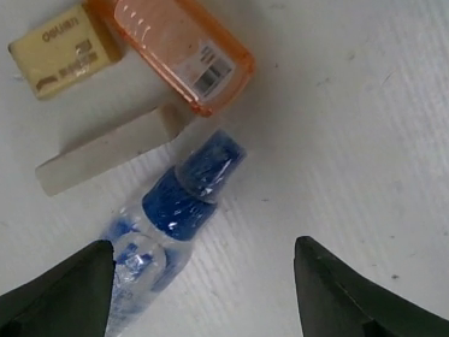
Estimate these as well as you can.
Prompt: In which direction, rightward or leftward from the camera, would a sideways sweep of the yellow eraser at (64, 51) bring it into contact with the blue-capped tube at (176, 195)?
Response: Rightward.

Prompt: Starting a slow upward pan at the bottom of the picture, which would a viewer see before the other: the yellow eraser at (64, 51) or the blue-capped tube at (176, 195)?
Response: The blue-capped tube.

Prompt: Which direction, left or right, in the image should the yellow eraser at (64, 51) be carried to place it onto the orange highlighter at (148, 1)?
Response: Right.

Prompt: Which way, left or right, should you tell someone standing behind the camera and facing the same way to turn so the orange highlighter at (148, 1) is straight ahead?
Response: Left.

